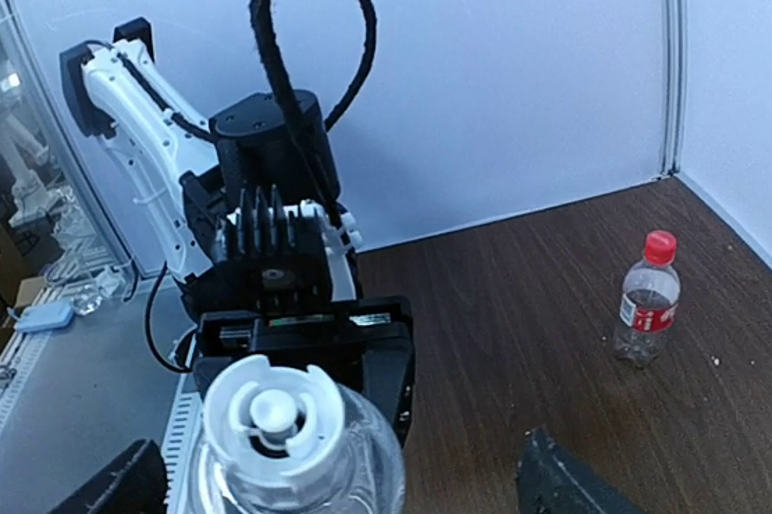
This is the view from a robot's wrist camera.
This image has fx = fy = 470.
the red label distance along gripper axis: 25.0 cm.
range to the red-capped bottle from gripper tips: 40.9 cm.
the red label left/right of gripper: Right.
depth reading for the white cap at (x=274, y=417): 9.3 cm.
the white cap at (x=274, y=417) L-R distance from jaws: Left by 1.4 cm.
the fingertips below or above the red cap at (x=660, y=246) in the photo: Below.
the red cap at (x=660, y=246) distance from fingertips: 39.4 cm.
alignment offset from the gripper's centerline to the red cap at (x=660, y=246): Right by 29.0 cm, then down by 7.8 cm.
